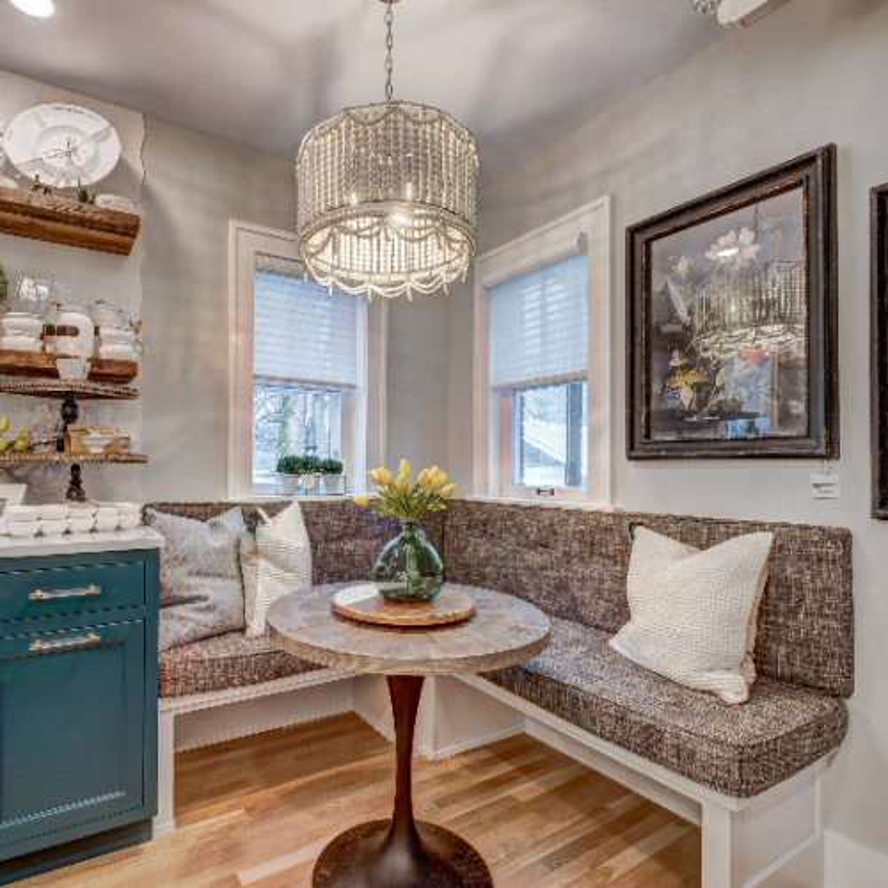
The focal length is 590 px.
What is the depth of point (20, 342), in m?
2.172
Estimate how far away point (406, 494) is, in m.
1.770
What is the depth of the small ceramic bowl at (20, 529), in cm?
187.7
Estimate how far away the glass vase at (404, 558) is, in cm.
175.1
